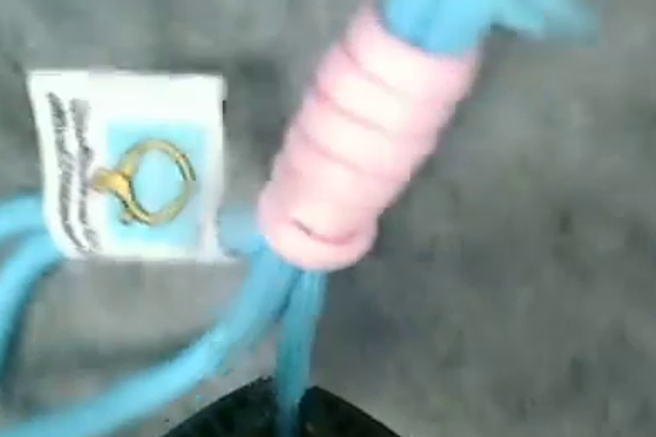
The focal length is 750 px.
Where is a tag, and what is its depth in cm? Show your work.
Pixel: (131, 141)
Opposite edges: (127, 72), (127, 258)
Apparent span = 258 - 72 = 186 px
Actual span ≈ 2.9 cm
Distance = focal length · actual span / apparent span = 750 · 2.9 / 186 = 11.7 cm
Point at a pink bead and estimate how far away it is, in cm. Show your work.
Pixel: (380, 102)
Opposite edges: (288, 260), (411, 47)
Apparent span = √((411 - 288)² + (260 - 47)²) = 246 px
Actual span ≈ 3.3 cm
Distance = focal length · actual span / apparent span = 750 · 3.3 / 246 = 10.1 cm
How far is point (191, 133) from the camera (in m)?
0.113
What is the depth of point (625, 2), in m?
0.111
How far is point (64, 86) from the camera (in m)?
0.111
